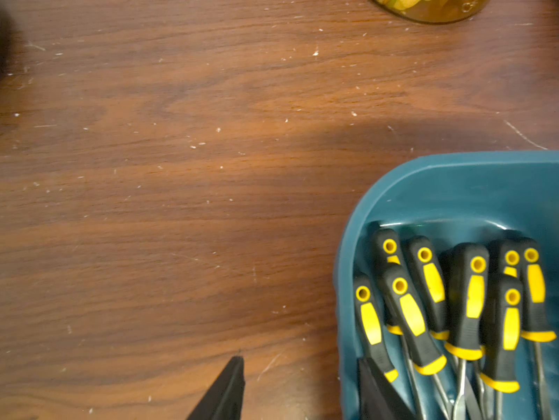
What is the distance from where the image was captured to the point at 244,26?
19.4 centimetres

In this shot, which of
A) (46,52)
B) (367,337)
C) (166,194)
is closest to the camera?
(367,337)

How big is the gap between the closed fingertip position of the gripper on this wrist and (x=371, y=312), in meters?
0.053

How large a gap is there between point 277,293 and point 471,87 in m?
0.211

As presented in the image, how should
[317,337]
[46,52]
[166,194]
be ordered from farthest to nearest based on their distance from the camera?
[46,52]
[166,194]
[317,337]

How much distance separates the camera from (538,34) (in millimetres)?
192

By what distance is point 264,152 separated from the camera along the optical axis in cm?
17.2

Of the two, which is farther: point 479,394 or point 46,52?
point 46,52

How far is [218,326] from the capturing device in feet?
0.482

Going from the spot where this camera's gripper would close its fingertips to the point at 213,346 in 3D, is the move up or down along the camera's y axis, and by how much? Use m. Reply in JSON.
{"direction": "down", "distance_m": 0.022}

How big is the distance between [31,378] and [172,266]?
9.7 centimetres

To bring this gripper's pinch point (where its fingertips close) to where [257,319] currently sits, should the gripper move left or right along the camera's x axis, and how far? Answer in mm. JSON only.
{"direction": "left", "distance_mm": 21}

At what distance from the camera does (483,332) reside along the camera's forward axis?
0.401ft

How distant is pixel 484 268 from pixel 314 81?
161 mm

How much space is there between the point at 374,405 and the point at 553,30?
310 millimetres

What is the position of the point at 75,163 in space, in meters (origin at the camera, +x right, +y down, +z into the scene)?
(-0.135, -0.028, 0.171)

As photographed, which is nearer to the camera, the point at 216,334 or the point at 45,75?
the point at 216,334

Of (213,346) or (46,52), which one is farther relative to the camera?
(46,52)

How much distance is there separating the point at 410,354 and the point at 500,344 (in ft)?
0.157

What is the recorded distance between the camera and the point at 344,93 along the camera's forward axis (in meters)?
0.181

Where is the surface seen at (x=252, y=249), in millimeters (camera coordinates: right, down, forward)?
(-17, 25, 157)

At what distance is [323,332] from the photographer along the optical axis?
0.475ft

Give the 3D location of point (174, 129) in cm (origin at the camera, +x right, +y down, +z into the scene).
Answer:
(-7.3, -5.2, 17.6)

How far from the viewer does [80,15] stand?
7.69 inches

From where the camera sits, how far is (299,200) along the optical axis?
6.46 inches

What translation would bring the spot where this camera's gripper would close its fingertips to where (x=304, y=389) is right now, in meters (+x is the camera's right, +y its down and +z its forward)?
(0.008, 0.046, 0.047)

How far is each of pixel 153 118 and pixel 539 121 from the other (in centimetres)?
29.4
